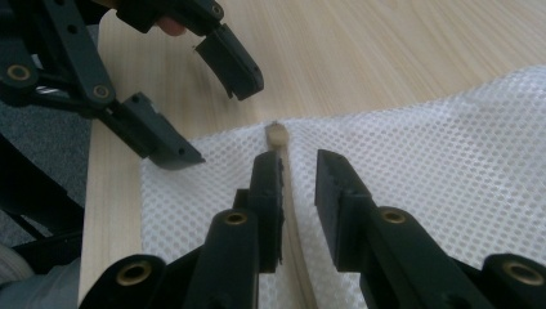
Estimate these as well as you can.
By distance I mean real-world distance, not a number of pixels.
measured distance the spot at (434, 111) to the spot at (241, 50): 12.0 centimeters
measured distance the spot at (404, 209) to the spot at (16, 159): 33.1 centimeters
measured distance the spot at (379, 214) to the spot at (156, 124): 8.3 centimeters
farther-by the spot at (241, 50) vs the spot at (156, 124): 5.2 centimeters
